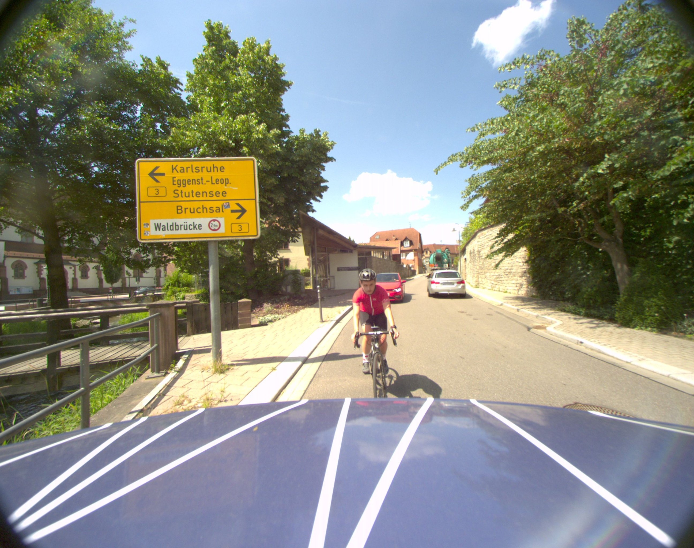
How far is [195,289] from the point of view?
68.8ft

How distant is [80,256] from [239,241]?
14352 mm

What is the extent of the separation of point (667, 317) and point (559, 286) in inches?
172

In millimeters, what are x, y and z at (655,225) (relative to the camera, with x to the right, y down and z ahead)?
(8094, -1358, 6428)

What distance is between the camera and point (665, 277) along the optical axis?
6.12 metres

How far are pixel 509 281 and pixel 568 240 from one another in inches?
170

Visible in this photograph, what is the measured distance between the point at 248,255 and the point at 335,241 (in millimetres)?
5533

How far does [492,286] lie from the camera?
14.8 meters

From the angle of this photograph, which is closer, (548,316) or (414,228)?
(548,316)

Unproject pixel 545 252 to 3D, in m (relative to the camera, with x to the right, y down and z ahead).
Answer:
(7.84, -0.98, 9.70)

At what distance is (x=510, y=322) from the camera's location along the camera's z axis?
755cm

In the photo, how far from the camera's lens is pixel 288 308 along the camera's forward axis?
9.85 m

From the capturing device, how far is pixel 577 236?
7316mm

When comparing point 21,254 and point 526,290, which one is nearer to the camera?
point 526,290

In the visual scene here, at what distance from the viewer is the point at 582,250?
25.6ft

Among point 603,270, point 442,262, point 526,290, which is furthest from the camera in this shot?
point 442,262

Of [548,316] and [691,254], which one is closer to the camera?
[691,254]

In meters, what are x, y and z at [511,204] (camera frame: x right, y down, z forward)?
(5.42, -2.39, 8.10)

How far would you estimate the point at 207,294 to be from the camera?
49.5 ft

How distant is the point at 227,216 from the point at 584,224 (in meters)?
9.57

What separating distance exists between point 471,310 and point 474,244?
1051 cm

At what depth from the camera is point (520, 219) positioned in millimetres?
9166

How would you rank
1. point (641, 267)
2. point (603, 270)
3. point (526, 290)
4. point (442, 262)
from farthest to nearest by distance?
point (442, 262)
point (526, 290)
point (603, 270)
point (641, 267)
